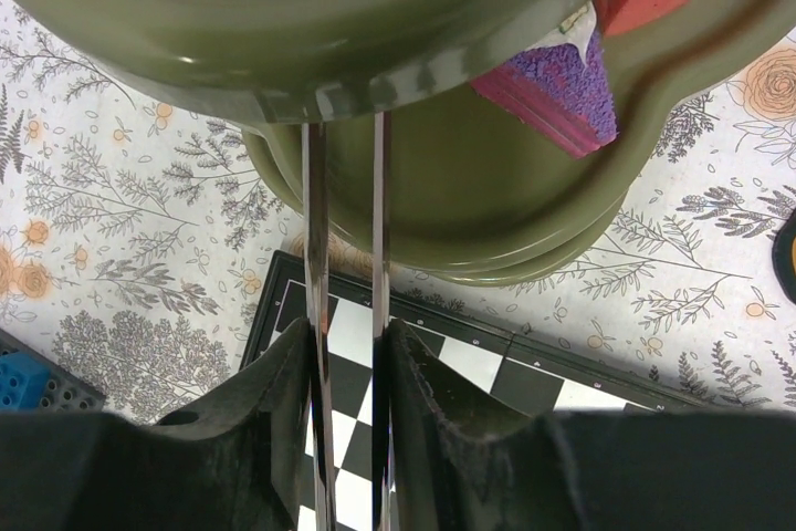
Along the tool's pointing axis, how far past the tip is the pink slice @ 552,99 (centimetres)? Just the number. 4.6
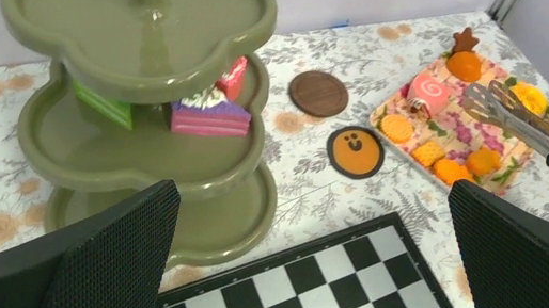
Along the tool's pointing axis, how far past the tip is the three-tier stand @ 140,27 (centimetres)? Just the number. 20.5
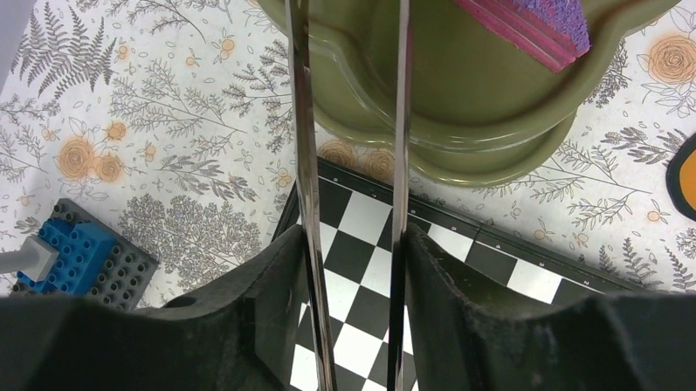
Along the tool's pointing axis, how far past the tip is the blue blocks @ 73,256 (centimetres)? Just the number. 9.5
